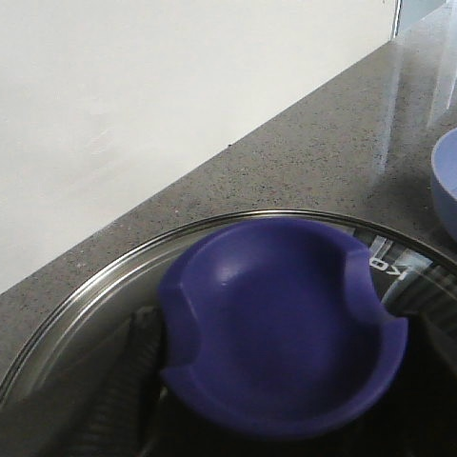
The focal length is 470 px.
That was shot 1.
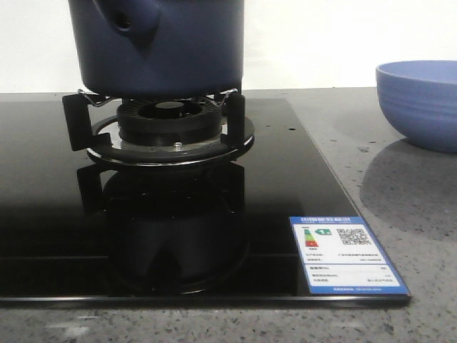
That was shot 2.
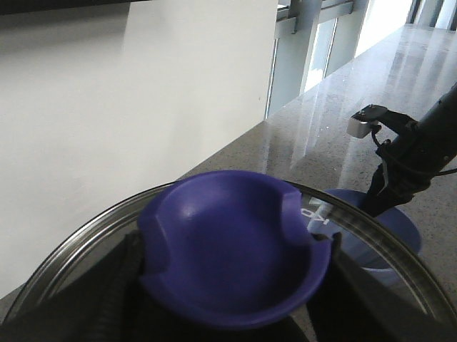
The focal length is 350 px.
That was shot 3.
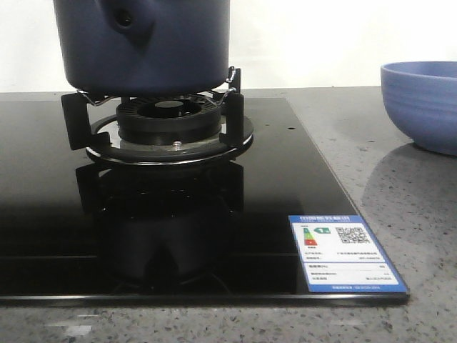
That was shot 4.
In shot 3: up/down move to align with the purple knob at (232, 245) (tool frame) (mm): 12 up
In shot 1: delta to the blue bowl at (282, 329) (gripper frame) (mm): 0 right / 4 up / 0 back
